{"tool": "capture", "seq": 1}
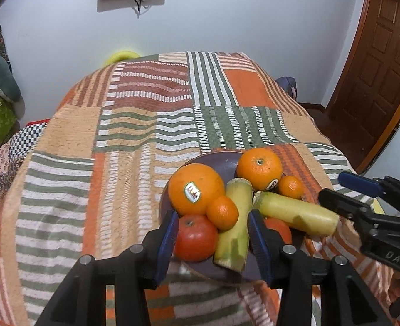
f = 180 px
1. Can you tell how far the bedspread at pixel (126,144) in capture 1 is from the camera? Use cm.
30.5 centimeters
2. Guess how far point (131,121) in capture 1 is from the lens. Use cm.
32.8 centimeters
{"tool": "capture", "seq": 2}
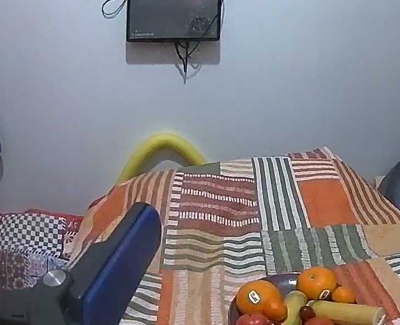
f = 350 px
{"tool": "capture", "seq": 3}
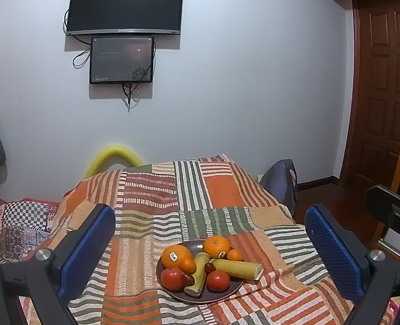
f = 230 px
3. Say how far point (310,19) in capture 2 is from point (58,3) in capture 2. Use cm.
118.2 centimeters
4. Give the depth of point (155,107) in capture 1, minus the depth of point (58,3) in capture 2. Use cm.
-98.0 centimeters
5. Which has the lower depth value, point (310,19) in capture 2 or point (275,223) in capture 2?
Point (275,223) in capture 2
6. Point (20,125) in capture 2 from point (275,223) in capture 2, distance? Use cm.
134.9 centimeters
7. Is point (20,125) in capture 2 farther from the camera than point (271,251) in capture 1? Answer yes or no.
Yes
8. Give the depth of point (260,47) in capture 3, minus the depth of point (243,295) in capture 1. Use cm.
138.5 centimeters
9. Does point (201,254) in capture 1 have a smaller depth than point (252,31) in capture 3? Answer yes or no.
Yes
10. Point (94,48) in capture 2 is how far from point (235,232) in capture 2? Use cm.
110.2 centimeters
